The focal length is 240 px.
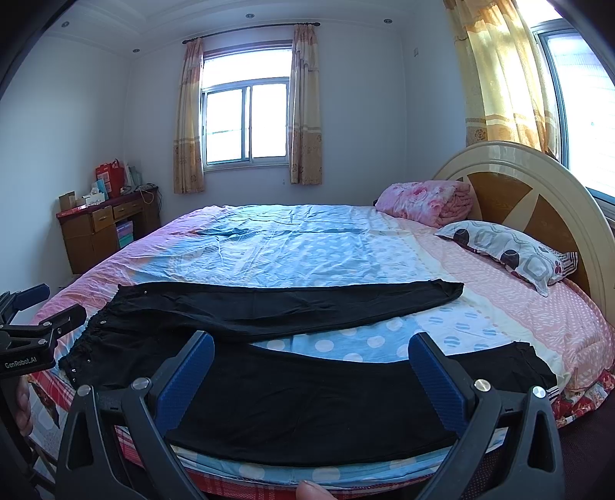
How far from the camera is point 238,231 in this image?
3.346ft

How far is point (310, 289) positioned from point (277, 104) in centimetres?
239.0

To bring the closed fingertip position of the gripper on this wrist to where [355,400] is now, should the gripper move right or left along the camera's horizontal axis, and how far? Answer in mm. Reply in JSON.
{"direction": "right", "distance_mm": 59}

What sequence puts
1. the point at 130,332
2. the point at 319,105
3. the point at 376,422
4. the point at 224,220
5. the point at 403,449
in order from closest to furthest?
the point at 403,449 → the point at 376,422 → the point at 130,332 → the point at 224,220 → the point at 319,105

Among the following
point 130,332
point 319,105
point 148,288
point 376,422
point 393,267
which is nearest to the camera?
point 376,422

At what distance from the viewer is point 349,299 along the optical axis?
521mm

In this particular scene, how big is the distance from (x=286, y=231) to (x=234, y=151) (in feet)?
6.10

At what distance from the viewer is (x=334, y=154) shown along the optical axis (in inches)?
88.53

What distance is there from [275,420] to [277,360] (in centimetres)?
10.8

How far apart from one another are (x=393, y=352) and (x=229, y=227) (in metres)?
0.94

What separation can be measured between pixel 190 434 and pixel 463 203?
1.54 meters

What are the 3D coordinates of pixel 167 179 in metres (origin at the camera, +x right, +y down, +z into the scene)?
(-1.651, -0.989, 2.265)

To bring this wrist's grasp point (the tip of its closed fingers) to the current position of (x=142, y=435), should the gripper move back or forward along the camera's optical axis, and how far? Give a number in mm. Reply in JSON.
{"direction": "back", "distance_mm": 89}

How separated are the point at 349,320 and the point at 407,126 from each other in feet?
8.08

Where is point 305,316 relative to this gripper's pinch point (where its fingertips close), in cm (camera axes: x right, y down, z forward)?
(-1.0, 6.6, 33.6)

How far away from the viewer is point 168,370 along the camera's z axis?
0.07m

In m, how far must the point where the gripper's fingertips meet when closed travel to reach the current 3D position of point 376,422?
0.20

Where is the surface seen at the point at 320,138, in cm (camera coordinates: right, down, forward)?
(10.6, -127.3, 214.0)

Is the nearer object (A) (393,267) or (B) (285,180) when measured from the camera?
(A) (393,267)

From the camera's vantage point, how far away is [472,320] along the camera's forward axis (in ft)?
1.25

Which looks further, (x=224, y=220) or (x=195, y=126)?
(x=195, y=126)

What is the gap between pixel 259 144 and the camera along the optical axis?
2288mm

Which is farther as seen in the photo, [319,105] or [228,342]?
[319,105]

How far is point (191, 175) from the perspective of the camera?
2189 mm

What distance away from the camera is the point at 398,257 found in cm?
74.8

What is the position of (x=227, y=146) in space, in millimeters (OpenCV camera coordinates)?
(-911, -1316, 2281)

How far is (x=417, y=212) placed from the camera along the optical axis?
3.927ft
